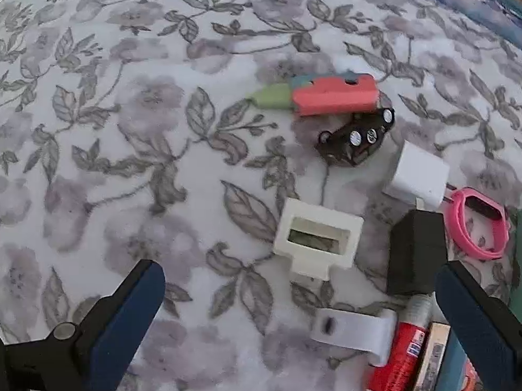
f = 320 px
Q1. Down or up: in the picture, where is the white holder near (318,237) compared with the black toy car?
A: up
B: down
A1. B: down

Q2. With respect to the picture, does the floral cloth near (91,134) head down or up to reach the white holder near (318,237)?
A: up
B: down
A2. B: down

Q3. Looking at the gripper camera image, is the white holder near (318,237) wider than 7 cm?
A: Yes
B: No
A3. B: No

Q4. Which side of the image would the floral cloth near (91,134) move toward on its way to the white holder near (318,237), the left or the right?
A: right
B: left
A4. A: right

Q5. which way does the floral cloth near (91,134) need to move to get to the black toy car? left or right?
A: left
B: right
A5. B: right

